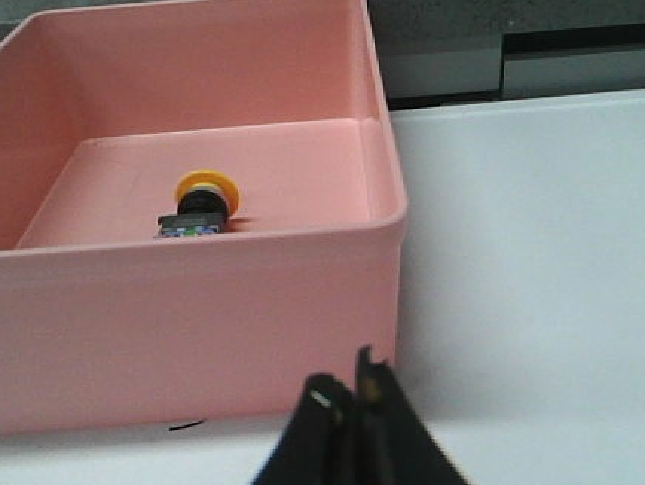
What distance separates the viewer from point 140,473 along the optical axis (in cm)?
31.4

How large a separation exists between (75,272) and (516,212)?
276 mm

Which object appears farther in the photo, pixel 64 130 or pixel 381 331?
pixel 64 130

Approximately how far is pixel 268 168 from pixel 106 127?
0.15 metres

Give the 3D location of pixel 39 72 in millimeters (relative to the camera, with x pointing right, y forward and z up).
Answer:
(-198, 518, 119)

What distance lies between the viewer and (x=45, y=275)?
277 mm

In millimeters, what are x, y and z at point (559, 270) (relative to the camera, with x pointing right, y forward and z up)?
(130, 401, -15)

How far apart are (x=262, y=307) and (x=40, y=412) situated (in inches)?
4.53

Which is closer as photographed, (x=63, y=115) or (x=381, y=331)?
(x=381, y=331)

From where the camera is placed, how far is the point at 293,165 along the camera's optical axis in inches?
20.40

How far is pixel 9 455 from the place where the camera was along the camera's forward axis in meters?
0.33

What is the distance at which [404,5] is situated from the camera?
54.0 centimetres

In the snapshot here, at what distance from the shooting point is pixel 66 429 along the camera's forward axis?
0.33 metres

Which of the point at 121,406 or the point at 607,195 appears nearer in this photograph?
the point at 121,406

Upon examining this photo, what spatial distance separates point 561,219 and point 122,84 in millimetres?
334

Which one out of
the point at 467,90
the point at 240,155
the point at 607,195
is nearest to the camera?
the point at 607,195

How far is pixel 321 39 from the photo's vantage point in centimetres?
53.7

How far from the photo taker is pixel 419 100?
0.60 meters

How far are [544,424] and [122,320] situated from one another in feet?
0.60

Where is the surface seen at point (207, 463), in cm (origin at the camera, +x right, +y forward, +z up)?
(-4.9, 31.5, -9.4)

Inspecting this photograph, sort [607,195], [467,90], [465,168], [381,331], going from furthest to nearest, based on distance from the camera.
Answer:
[467,90] > [465,168] > [607,195] > [381,331]

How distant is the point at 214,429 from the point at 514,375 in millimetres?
139

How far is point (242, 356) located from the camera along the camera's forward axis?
0.31 metres
